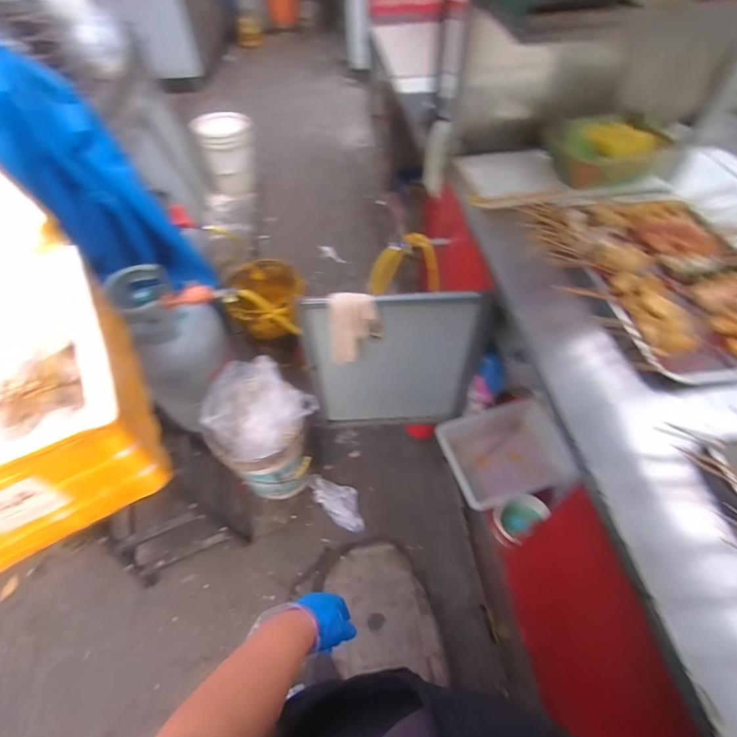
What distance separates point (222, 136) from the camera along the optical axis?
2346mm

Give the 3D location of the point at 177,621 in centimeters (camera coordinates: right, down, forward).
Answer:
(-56.0, 74.4, 120.5)

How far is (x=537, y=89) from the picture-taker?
54.69 inches

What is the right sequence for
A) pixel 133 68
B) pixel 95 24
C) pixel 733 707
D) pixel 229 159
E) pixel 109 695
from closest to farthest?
pixel 733 707
pixel 109 695
pixel 95 24
pixel 133 68
pixel 229 159

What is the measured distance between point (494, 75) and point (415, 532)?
159.4 cm

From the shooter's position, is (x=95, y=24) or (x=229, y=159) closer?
(x=95, y=24)

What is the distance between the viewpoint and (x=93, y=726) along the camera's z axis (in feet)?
3.54

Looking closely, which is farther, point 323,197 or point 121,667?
point 323,197

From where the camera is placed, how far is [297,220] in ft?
8.19

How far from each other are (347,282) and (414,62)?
105.6cm

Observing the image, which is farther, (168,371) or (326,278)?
(326,278)

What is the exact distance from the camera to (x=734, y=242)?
0.91 m

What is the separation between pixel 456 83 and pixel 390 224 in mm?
1253

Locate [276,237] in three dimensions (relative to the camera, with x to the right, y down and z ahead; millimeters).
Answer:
(-545, -774, 2422)

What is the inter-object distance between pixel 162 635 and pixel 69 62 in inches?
87.37

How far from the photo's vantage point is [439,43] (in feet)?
3.94

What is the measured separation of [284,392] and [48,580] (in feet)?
2.98

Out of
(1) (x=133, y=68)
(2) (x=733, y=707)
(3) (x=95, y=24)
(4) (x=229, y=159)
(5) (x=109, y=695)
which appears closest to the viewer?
(2) (x=733, y=707)

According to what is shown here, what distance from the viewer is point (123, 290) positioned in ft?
3.74

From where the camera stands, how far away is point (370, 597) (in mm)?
1238

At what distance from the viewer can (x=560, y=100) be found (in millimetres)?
1363

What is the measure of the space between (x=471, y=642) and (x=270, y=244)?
215.5 centimetres

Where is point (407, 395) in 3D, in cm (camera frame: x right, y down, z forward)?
(12.5, 8.5, 131.2)
